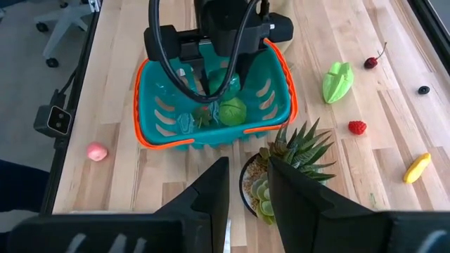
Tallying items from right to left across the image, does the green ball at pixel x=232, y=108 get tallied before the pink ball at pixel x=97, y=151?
yes
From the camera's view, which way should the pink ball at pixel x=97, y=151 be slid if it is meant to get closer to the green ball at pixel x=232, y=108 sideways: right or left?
right
